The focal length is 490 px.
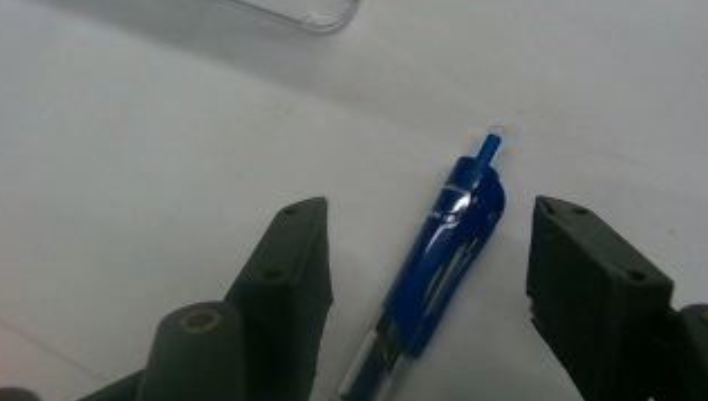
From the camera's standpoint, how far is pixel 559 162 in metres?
0.126

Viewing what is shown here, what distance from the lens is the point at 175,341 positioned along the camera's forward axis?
61 millimetres

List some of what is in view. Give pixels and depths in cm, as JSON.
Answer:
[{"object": "pen", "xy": [440, 265], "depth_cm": 11.7}]

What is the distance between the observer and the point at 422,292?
116 mm

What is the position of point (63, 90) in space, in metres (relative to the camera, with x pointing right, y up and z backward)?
(-0.090, 0.034, -0.157)

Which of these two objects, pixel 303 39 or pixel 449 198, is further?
pixel 303 39

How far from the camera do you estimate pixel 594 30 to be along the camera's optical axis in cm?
13.3

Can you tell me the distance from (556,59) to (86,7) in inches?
5.81

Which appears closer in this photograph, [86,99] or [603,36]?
[603,36]

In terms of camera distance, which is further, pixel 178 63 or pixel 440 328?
pixel 178 63

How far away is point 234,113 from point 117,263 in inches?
2.12

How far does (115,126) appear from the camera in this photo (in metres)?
0.151

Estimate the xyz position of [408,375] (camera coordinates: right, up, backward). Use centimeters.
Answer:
(1.4, -4.4, -12.1)

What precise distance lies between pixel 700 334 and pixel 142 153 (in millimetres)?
142

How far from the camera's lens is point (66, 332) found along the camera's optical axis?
0.139 m

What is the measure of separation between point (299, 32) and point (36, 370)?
0.396 ft

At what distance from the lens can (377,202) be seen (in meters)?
0.132

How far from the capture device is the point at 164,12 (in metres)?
0.158
